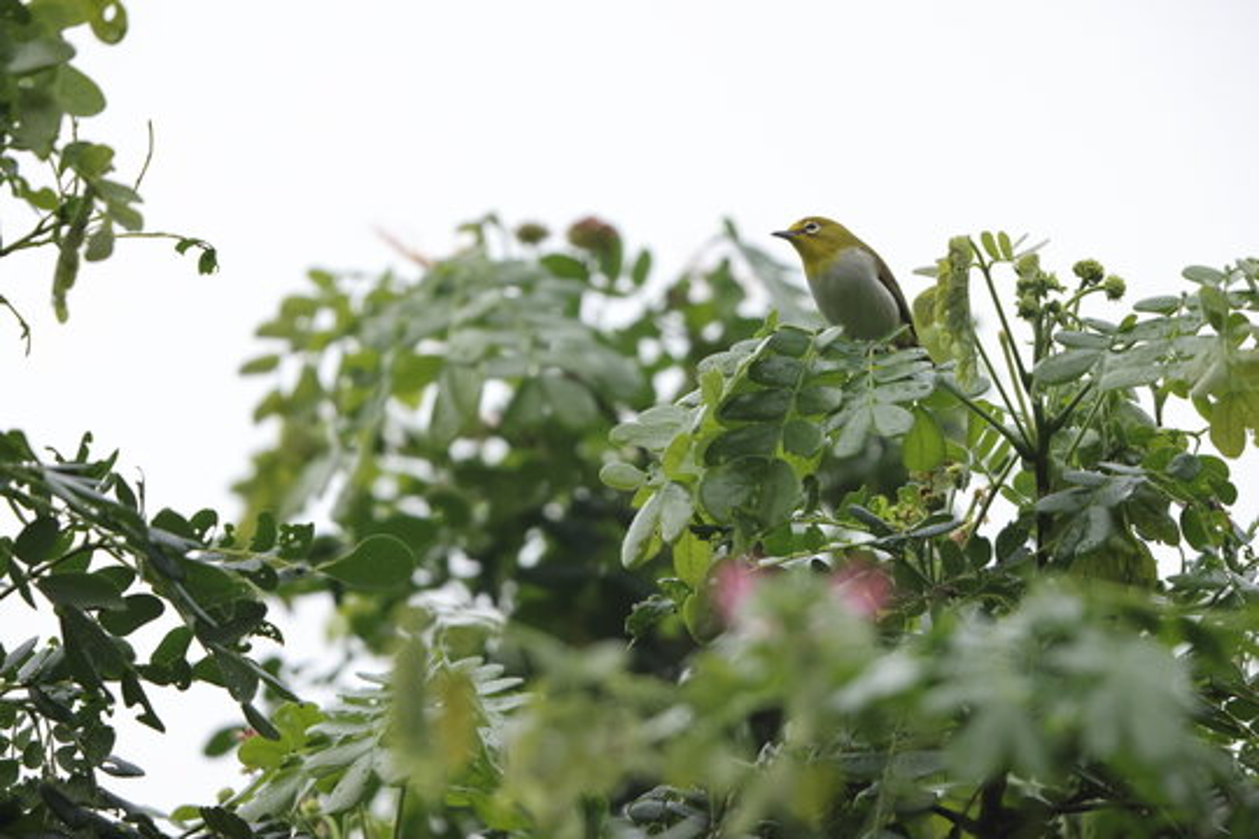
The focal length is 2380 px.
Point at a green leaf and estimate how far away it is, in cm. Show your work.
Location: (374, 565)
Opposite edges: (322, 572), (413, 558)
Size in the image = sqrt((413 - 322)^2 + (572 - 558)^2) = 92 px
Real size ≈ 3.8 cm
Depth = focal length * real size / size in the image = 2380 * 3.8 / 92 = 98.3 cm
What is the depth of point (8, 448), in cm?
87.0
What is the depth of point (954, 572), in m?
0.973
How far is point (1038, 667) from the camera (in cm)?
77.8
